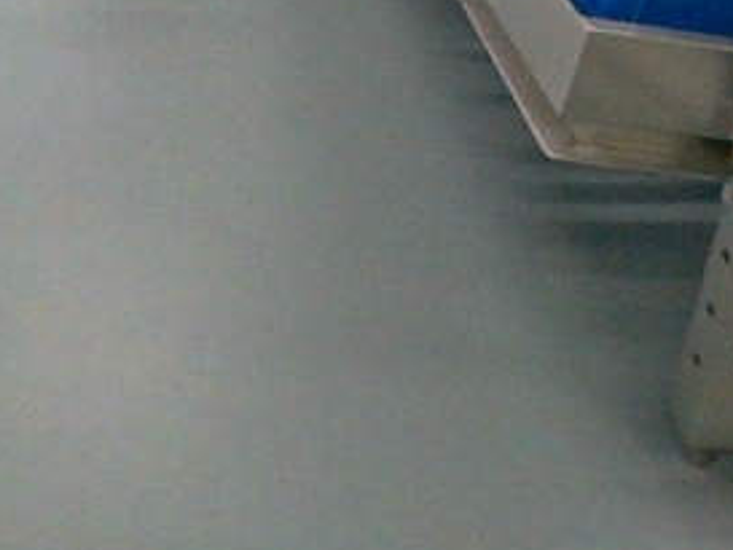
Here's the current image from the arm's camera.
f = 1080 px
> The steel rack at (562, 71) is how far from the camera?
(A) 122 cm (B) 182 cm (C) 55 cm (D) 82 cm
D
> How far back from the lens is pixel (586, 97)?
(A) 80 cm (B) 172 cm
A
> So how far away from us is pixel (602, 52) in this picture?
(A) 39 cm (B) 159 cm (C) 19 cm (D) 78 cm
D
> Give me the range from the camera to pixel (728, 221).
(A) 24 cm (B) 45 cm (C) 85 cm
C
